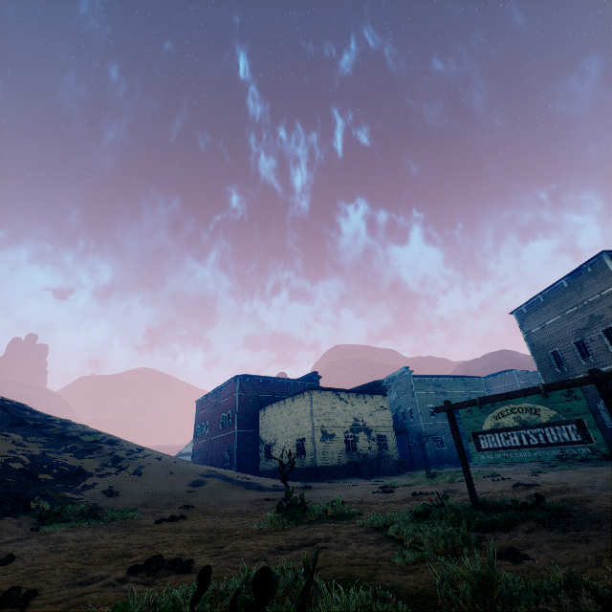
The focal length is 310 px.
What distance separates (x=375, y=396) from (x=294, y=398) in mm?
8604

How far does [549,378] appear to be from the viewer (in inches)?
870

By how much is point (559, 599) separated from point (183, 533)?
7191mm

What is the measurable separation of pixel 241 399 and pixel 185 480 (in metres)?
19.6

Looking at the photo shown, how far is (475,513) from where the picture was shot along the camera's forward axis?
18.9ft

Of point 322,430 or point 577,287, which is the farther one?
point 322,430

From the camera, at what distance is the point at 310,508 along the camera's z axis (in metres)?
8.21

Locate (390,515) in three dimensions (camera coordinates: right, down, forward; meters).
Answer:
(1.84, 4.55, 6.64)

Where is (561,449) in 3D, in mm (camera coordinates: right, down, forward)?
(4542, 2555, 5434)

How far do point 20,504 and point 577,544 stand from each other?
48.2 ft

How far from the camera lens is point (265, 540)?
5406mm

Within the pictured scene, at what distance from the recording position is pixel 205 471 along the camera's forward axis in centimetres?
1816

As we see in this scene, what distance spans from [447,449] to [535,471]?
1096 inches

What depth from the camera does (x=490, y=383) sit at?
57.6 metres

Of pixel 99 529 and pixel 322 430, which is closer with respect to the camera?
pixel 99 529

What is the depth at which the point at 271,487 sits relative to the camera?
52.3 feet

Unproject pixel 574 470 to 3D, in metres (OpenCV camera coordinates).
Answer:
(12.05, 7.41, 13.74)

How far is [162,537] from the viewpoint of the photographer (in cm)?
650

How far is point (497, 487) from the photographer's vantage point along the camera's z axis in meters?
10.5

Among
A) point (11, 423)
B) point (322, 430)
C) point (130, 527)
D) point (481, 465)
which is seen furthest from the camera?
point (481, 465)

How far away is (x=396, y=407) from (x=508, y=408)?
143 ft

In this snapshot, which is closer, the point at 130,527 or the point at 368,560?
the point at 368,560

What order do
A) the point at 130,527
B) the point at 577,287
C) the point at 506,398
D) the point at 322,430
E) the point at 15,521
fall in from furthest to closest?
the point at 322,430, the point at 577,287, the point at 15,521, the point at 130,527, the point at 506,398
